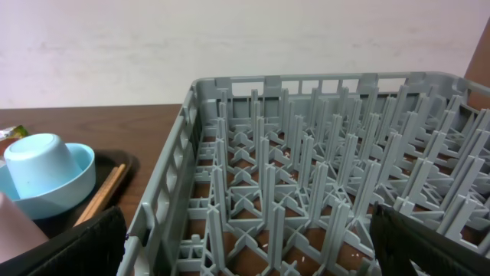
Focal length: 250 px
Question: If the camera were rotated 180 degrees about its viewing axis, would the white cup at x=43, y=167 appear to the right of the gripper?
Answer: Yes.

Question: In a list sorted by increasing x-coordinate, would an object exactly at the image centre come before or after the white cup?
Answer: After.

